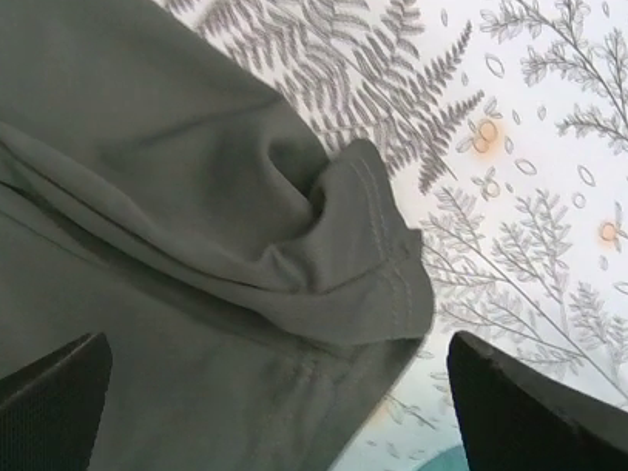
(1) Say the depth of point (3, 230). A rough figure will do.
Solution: about 21 cm
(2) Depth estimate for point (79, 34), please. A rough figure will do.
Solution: about 21 cm
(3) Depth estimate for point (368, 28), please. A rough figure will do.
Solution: about 24 cm
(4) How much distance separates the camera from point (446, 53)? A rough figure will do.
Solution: about 25 cm
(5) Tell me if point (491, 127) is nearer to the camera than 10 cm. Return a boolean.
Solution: false
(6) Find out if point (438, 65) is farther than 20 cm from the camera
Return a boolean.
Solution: true
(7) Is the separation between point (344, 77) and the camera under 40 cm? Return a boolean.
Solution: true
